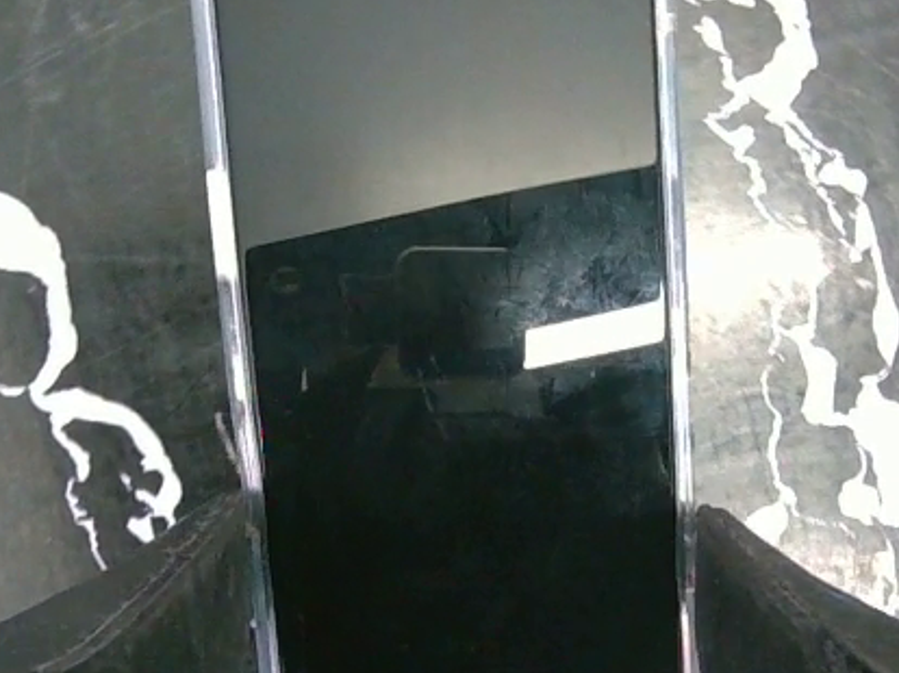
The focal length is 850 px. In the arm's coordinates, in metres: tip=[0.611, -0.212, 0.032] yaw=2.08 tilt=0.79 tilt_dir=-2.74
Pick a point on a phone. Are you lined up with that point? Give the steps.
Phone: pixel (448, 326)
Where the gripper would land if lowered straight down: (477, 523)
Gap right in the picture: about -0.006 m
Gap up in the picture: about 0.034 m
Picture right, in the arm's axes = (cos(yaw), sin(yaw)) = (cos(2.08), sin(2.08)) = (-0.487, 0.873)
Picture up, in the arm's axes = (-sin(yaw), cos(yaw)) = (-0.873, -0.487)
Move = gap right * picture right + gap up * picture up = -0.006 * (-0.487, 0.873) + 0.034 * (-0.873, -0.487) = (-0.027, -0.022) m
Target = tip + move = (0.611, -0.212) + (-0.027, -0.022) = (0.584, -0.234) m
Length of the move = sqrt((-0.027)^2 + (-0.022)^2) = 0.035 m
Lined up (within 0.02 m)? 0.035 >= 0.02, so no
